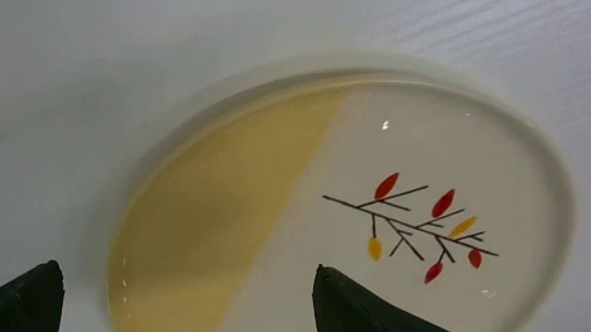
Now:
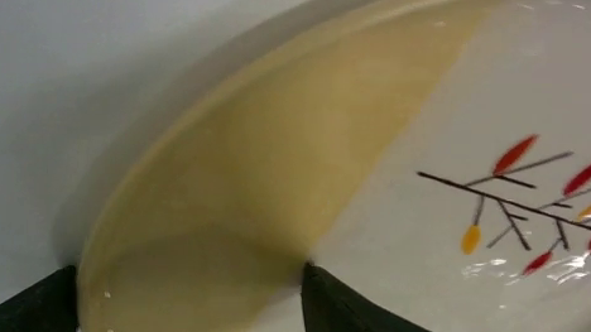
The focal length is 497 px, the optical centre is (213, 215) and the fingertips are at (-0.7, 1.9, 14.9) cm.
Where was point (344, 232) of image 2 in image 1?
[278, 239]
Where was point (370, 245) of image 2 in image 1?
[300, 250]
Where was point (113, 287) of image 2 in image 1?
[127, 277]
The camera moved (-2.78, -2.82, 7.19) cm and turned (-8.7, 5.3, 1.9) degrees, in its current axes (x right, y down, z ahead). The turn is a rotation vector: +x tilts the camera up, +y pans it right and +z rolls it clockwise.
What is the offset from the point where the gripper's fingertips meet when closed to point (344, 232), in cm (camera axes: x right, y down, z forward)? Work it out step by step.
Match in image 1: (278, 239)
Lens distortion: small
Without the rotation = (278, 239) rotated by (8.7, -5.3, -1.9) degrees = (231, 162)
Disparity in x = 231 − 344 = -113 px
Pixels from centre = 231 − 213 = 18 px
Depth = (focal length × move right − pixels from centre × move ahead) ÷ disparity = (497 × (-2.78) − 18 × 7.19) ÷ (-113) = (-1381.66 − 129.42) ÷ (-113) = -1511.08 ÷ (-113) = 13.4 cm
Right of the camera = (x − centre x) × depth ÷ focal length = (344 − 213) × 13.4 ÷ 497 = 3.5 cm
Down from the camera = (y − centre y) × depth ÷ focal length = (232 − 215) × 13.4 ÷ 497 = 0.5 cm
Offset = (right, down, depth) − fingertips = (3.5, 0.5, 13.4) − (-0.7, 1.9, 14.9) = (4.2, -1.4, -1.5) cm
Between the fingers? no
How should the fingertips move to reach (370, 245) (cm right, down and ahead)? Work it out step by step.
Match in image 1: (300, 250)
Lens distortion: small
Without the rotation = (300, 250) rotated by (8.7, -5.3, -1.9) degrees = (253, 172)
Disparity in x = 253 − 370 = -117 px
Pixels from centre = 253 − 213 = 40 px
Depth = (focal length × move right − pixels from centre × move ahead) ÷ disparity = (497 × (-2.78) − 40 × 7.19) ÷ (-117) = (-1381.66 − 287.6) ÷ (-117) = -1669.26 ÷ (-117) = 14.3 cm
Right of the camera = (x − centre x) × depth ÷ focal length = (370 − 213) × 14.3 ÷ 497 = 4.5 cm
Down from the camera = (y − centre y) × depth ÷ focal length = (245 − 215) × 14.3 ÷ 497 = 0.9 cm
Offset = (right, down, depth) − fingertips = (4.5, 0.9, 14.3) − (-0.7, 1.9, 14.9) = (5.2, -1.0, -0.6) cm
Between the fingers? no
